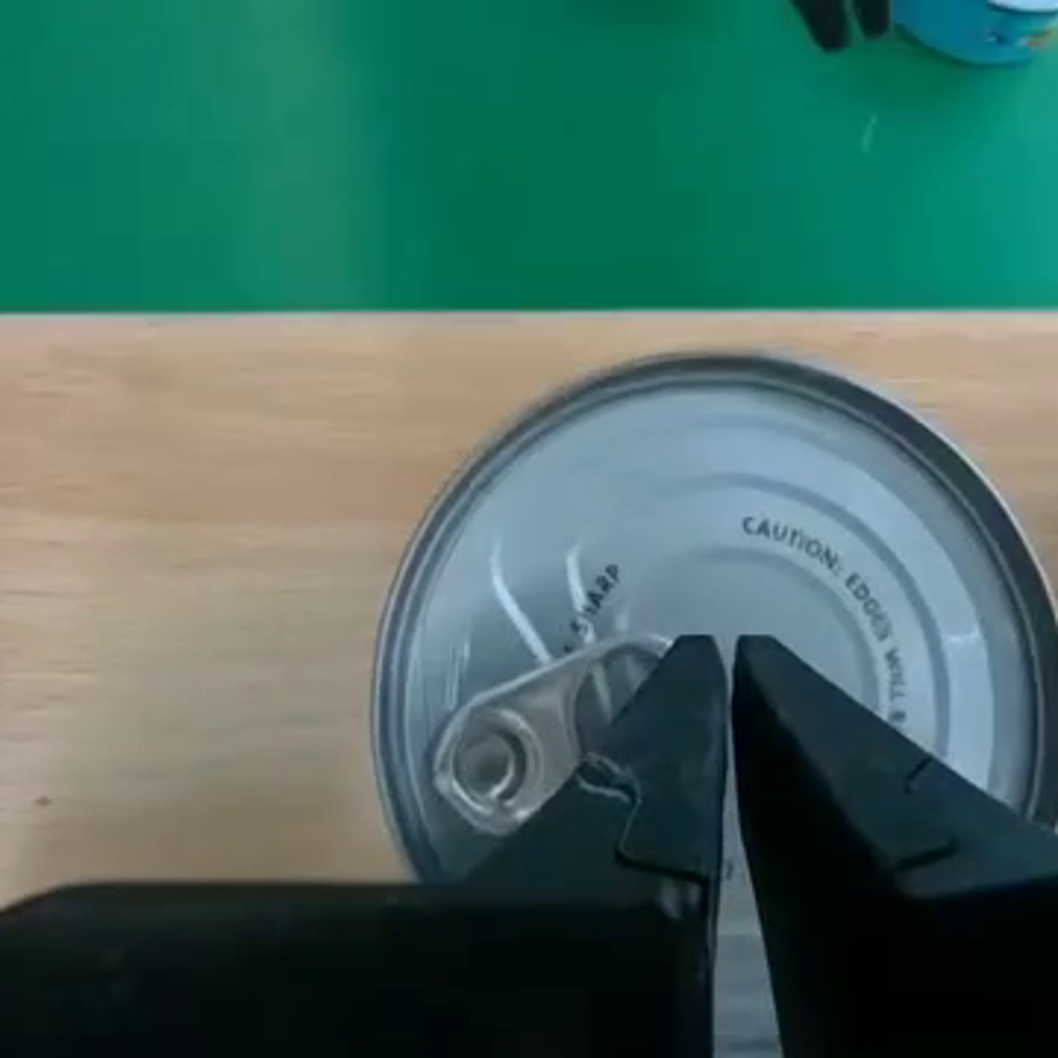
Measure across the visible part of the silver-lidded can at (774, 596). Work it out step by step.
Actual size ≈ 8.5 cm
Endpoints: (380, 632), (1041, 573)
Apparent size = √((1041 - 380)² + (632 - 573)²) = 664 px
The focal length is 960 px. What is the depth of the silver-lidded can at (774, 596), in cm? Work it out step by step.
Depth = focal length · actual size / apparent size = 960 · 8.5 / 664 = 12.3 cm
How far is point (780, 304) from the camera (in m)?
0.32
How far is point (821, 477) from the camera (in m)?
0.12
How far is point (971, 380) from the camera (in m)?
0.17
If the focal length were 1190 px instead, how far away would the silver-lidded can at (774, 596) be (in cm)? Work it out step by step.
Depth = focal length · actual size / apparent size = 1190 · 8.5 / 664 = 15.2 cm
